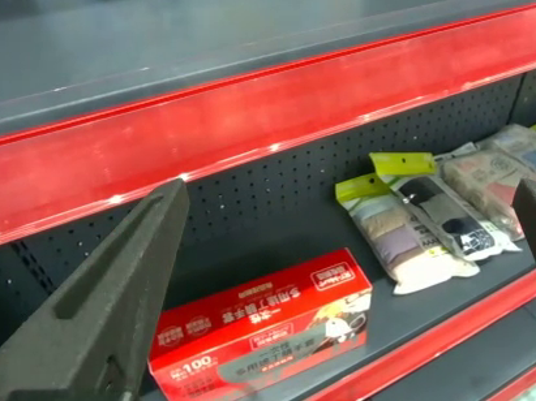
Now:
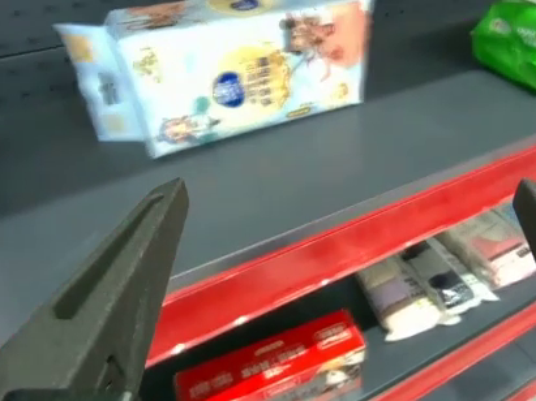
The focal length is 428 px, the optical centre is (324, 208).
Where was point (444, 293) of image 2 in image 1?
[461, 238]
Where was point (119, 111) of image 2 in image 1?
out of view
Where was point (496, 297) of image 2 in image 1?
[518, 248]
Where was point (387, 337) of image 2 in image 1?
[396, 290]
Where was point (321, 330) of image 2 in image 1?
[318, 270]
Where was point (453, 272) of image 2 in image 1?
[470, 218]
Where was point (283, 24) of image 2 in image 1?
out of view
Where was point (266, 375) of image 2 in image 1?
[252, 320]
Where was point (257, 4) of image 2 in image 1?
out of view
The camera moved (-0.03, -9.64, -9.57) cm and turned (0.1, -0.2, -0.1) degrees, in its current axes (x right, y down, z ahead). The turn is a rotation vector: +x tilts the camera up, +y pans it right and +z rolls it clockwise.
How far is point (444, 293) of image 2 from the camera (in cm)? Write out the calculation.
In image 1: (461, 238)
Lens distortion: small
Without the rotation = (461, 238) rotated by (-0.1, 0.2, 0.1) degrees = (463, 239)
Parallax in y = 239 − 293 = -54 px
Pixels from centre = 239 − 208 = 31 px
Depth = (focal length × move down − pixels from centre × move ahead) ÷ parallax = (428 × (-9.64) − 31 × (-9.57)) ÷ (-54) = (-4125.92 − (-296.67)) ÷ (-54) = -3829.25 ÷ (-54) = 70.9 cm
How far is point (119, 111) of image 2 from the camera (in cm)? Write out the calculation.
In image 1: out of view, so can't triangulate
Depth by eye ≈ 37.8 cm
